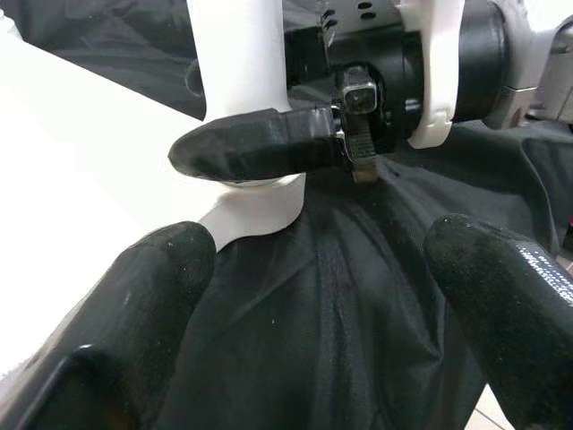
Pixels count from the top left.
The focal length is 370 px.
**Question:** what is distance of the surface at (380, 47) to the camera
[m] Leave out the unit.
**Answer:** 0.119

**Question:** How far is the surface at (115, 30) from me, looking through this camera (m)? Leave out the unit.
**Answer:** 0.373

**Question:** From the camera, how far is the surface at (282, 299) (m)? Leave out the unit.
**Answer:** 0.179

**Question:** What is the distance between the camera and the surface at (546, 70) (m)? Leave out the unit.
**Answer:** 0.123

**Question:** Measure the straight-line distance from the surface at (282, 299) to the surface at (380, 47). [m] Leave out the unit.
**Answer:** 0.119

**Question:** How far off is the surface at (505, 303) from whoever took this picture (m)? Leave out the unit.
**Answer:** 0.067

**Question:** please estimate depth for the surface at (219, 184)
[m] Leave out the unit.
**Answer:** 0.172

